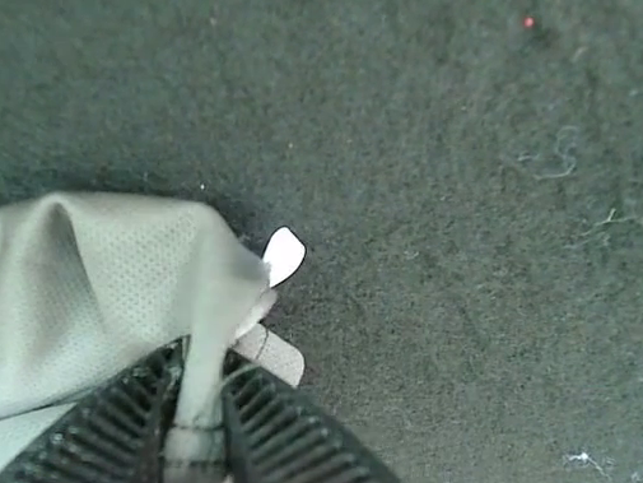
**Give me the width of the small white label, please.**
1.1 centimetres or so.

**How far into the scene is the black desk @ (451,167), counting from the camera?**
Roughly 14.8 centimetres from the viewpoint.

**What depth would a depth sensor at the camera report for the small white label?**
15.2 centimetres, roughly.

